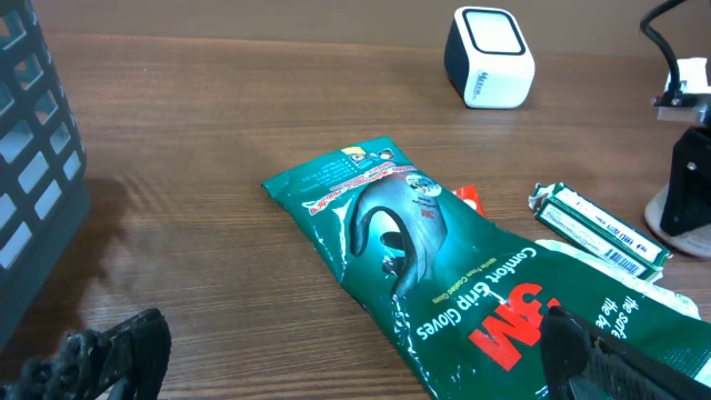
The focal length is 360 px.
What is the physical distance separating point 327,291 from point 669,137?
1.624 ft

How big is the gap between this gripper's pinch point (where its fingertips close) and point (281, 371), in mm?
150

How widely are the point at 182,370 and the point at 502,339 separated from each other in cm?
19.2

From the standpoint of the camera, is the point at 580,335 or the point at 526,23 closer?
the point at 580,335

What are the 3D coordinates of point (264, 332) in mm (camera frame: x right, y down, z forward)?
(-61, 87, 236)

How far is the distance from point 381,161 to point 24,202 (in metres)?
0.253

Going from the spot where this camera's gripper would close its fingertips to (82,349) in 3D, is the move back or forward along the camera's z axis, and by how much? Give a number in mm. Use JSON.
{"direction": "back", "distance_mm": 27}

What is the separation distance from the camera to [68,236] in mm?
260

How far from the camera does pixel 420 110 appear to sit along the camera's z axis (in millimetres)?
454

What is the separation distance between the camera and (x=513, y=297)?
22.8 cm

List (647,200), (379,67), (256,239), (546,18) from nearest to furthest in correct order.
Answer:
(256,239)
(647,200)
(379,67)
(546,18)

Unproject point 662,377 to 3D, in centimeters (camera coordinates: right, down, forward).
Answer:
(5.4, 3.1, 6.4)

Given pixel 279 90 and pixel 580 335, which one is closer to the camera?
pixel 580 335

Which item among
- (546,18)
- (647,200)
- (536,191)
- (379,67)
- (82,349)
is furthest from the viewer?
(546,18)

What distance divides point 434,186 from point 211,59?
38.0 centimetres

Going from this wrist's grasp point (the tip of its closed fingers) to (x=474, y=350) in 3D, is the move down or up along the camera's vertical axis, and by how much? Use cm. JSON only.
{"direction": "down", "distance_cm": 5.3}

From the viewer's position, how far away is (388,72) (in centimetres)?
52.2

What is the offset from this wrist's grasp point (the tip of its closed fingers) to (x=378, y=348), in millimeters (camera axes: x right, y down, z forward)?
(14, 63, 140)

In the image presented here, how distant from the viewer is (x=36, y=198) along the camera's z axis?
8.50 inches

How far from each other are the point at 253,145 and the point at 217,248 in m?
0.136

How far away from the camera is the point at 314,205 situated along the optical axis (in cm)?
28.9

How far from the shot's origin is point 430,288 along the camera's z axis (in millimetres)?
239

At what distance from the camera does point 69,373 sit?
0.206 ft

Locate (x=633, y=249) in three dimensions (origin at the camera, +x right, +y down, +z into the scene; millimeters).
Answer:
(218, 39, 281)

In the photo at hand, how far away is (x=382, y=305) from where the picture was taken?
9.28 inches

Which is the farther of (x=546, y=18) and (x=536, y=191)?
(x=546, y=18)

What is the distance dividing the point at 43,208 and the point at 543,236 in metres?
0.377
